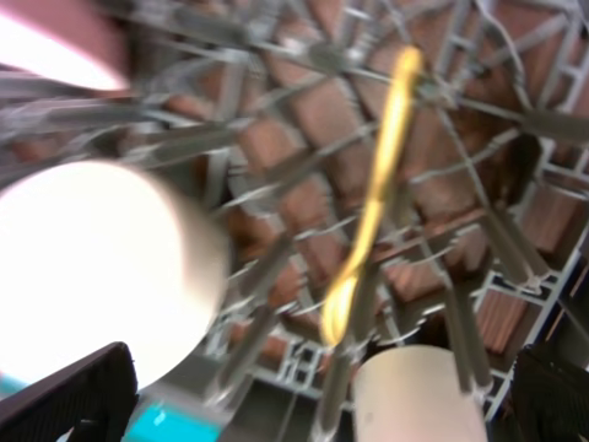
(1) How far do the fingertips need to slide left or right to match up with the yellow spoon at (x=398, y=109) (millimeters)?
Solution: right by 36
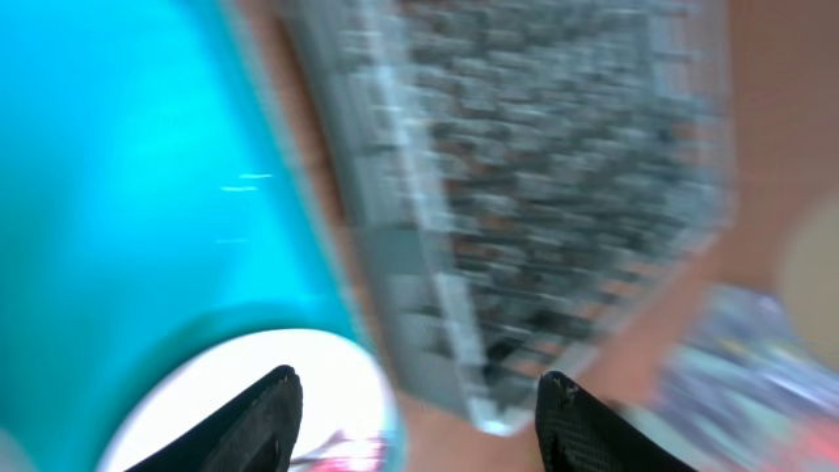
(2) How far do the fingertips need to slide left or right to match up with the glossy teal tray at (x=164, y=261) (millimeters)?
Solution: left by 154
